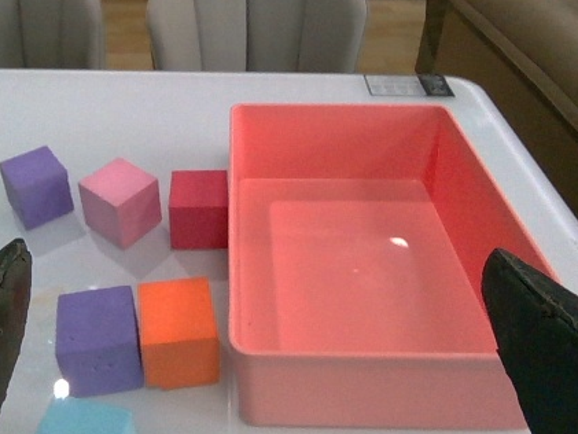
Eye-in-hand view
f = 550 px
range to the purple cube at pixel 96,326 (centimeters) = 43.0
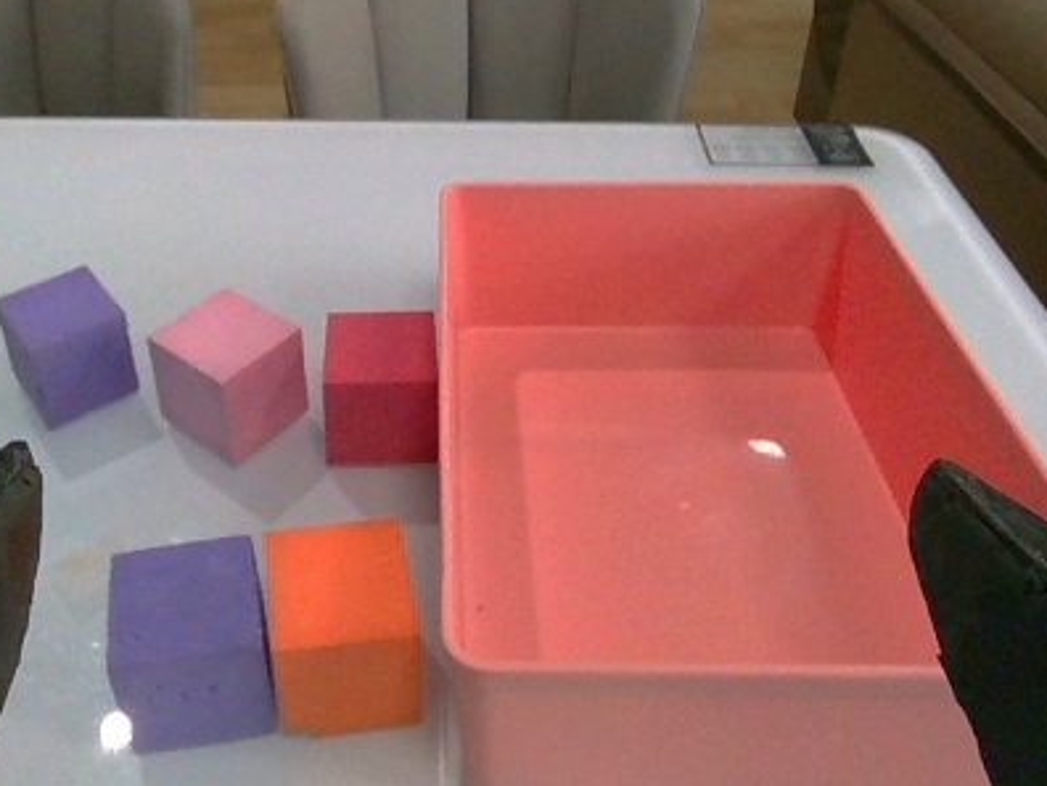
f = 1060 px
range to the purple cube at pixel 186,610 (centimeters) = 42.8
